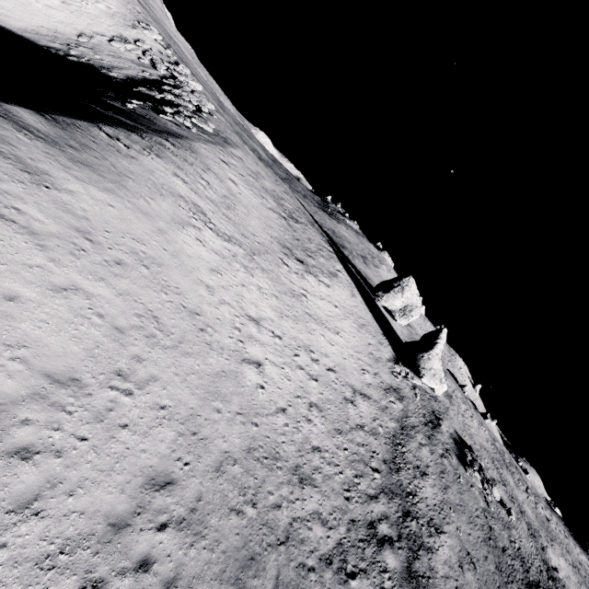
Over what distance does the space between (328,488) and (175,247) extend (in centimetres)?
1490

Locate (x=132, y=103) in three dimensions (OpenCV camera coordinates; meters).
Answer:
(-13.72, -16.22, 25.02)

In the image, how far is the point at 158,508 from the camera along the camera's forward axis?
28.0 ft

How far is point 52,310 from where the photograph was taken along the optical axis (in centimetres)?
899

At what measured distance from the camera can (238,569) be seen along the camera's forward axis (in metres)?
9.39

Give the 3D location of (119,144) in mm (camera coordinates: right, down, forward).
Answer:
(-9906, -8450, 16641)

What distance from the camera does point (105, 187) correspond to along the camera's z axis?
13.6m

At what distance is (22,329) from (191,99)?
37140 mm

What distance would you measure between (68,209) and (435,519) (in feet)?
90.5

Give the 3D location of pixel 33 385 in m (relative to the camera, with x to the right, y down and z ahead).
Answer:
(-6.74, 2.34, 7.61)

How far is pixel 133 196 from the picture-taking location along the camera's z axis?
14953 millimetres

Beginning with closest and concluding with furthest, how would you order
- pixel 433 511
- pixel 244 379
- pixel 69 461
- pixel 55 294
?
pixel 69 461 < pixel 55 294 < pixel 244 379 < pixel 433 511

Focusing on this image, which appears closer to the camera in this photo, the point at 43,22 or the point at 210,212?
the point at 210,212

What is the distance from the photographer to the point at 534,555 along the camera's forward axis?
2542 cm

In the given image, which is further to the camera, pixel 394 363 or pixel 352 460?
pixel 394 363

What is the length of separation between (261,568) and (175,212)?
17.0 metres

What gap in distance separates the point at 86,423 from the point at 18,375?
2081 mm

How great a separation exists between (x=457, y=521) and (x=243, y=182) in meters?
33.6

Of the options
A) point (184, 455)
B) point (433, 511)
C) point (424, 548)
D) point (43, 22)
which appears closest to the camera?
point (184, 455)

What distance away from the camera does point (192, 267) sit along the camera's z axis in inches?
633

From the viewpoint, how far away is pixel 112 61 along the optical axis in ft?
120

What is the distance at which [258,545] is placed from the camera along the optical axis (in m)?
10.4

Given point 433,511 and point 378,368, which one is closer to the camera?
point 433,511
